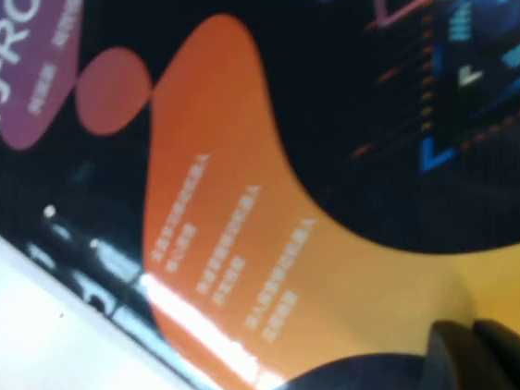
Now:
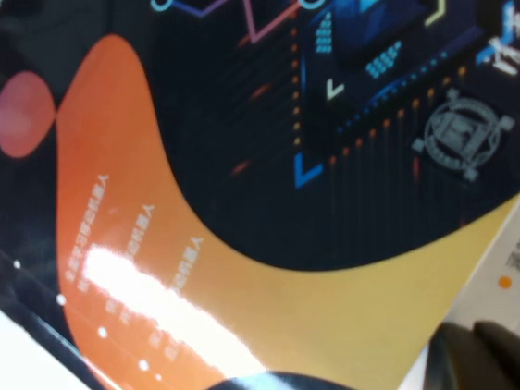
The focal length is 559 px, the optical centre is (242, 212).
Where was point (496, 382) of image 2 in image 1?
on the gripper
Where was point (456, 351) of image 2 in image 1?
on the gripper
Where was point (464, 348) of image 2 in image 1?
on the gripper
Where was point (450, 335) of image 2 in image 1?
on the gripper
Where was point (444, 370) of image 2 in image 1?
on the gripper
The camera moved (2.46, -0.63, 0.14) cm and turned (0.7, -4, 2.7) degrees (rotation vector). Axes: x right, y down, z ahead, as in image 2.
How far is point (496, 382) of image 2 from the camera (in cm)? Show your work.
In image 1: it moves with the camera, so can't triangulate
Depth by eye ~ 9.0 cm
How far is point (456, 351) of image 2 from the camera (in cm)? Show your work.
In image 1: it moves with the camera, so can't triangulate
Depth by eye ~ 10.0 cm
